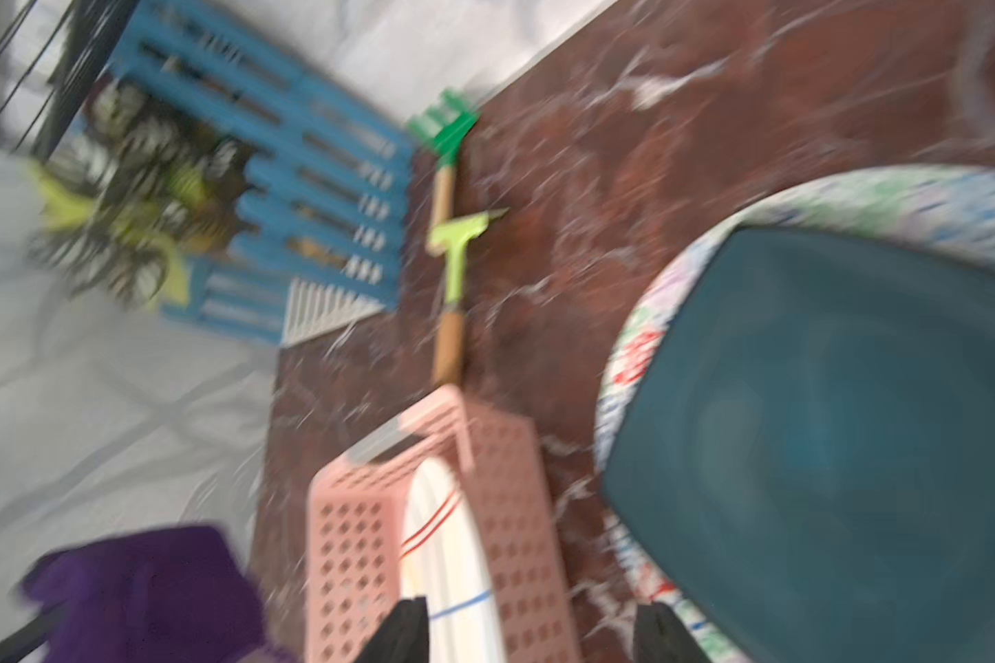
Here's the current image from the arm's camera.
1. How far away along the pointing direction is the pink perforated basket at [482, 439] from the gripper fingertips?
18.6 cm
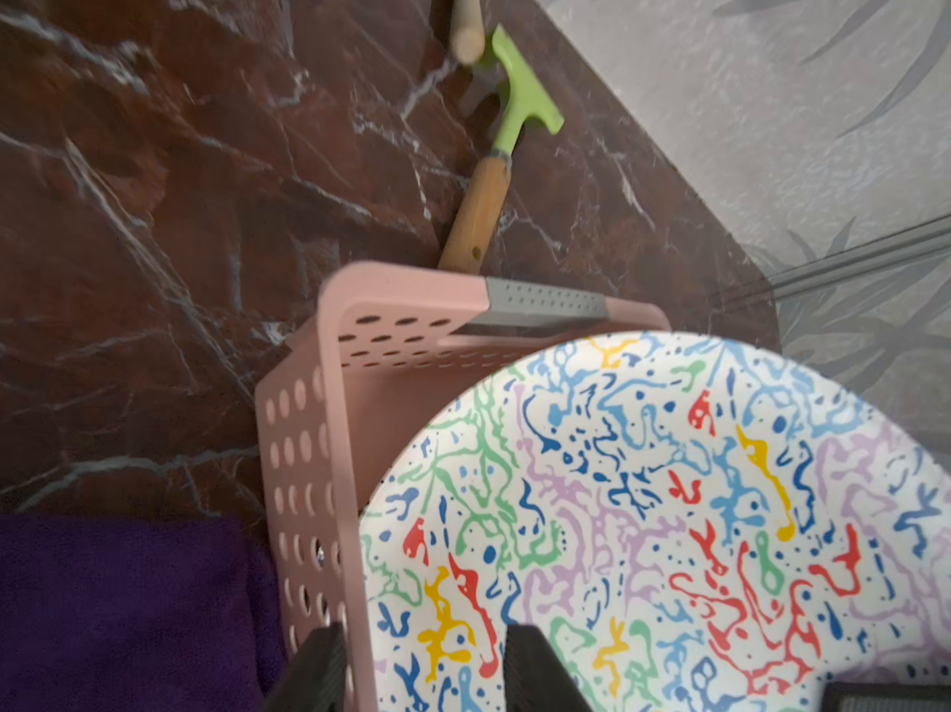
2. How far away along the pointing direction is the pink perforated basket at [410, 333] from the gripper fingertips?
9.4 cm
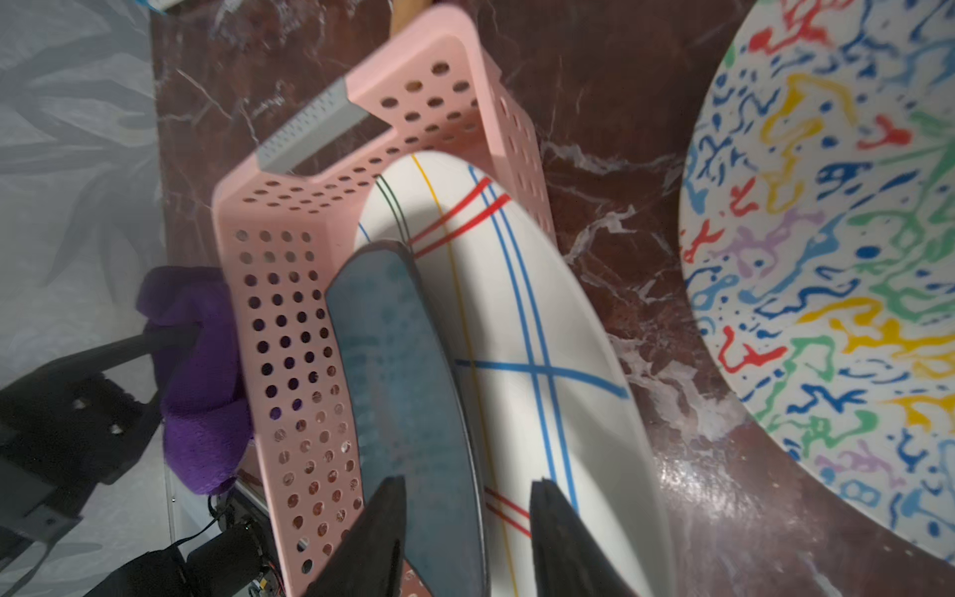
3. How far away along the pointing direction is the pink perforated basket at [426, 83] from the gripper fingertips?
10.6 cm
